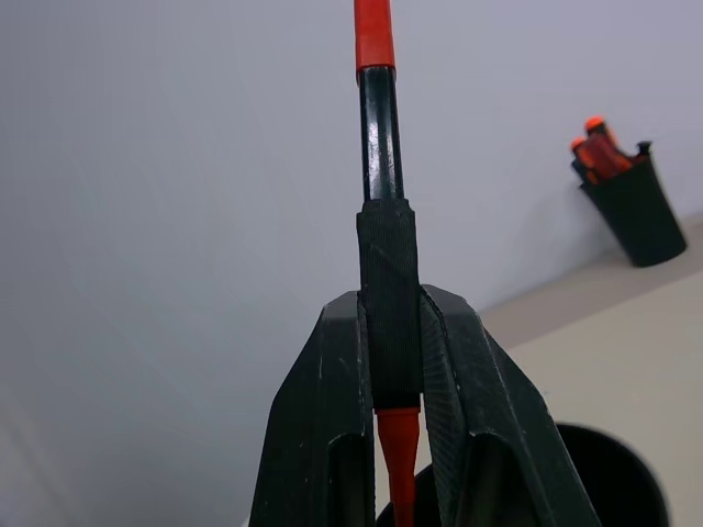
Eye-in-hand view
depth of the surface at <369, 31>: 0.11 meters.
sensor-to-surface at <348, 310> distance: 0.08 meters.
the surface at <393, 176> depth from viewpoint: 0.10 meters.
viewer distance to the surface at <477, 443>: 0.06 meters.
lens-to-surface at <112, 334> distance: 0.85 meters.
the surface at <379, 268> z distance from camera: 0.09 meters.
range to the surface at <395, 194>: 0.10 meters.
